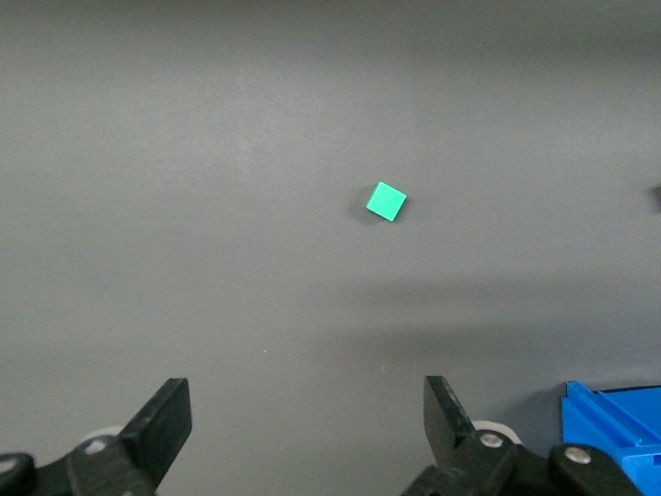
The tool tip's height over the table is 354 millimeters.
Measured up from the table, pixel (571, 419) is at 23 millimeters.
